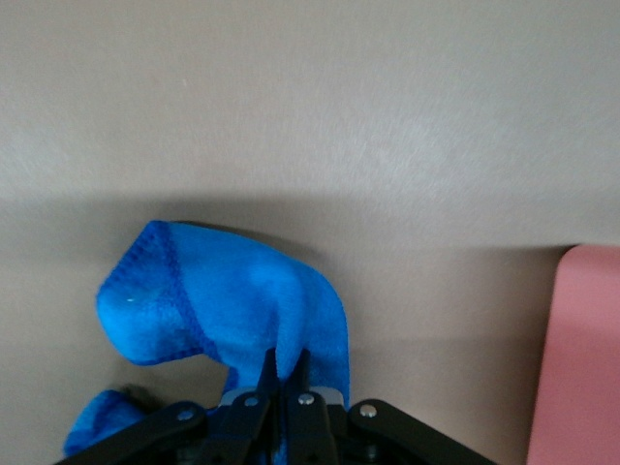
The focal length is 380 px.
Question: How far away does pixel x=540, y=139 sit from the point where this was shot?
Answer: 16.5 cm

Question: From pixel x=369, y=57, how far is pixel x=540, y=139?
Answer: 8.4 cm

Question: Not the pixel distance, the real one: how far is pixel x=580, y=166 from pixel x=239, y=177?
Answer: 15.2 cm

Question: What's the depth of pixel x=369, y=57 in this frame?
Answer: 15.9 cm

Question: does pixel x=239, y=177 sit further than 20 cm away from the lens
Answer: No

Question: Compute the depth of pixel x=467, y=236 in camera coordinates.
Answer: 17.0 cm

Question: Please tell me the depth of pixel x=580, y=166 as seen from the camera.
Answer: 16.6 cm

